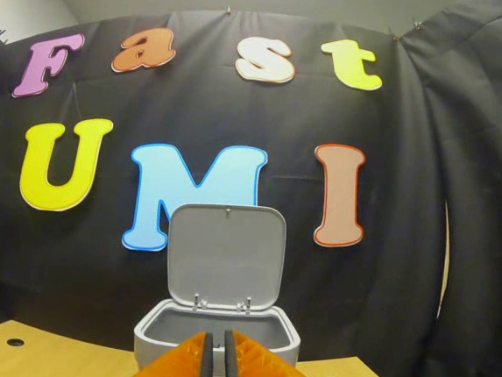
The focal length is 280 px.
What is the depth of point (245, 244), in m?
0.438
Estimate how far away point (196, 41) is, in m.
0.745
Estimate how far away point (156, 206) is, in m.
0.658
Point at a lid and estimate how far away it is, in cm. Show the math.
Position in the image: (225, 237)
Opposite edges: (168, 254), (283, 260)
Size in the image = √((283 − 168)² + (260 − 254)²) = 115 px
Real size ≈ 18.8 cm
Depth = focal length × real size ÷ size in the image = 280 × 18.8 ÷ 115 = 45.8 cm
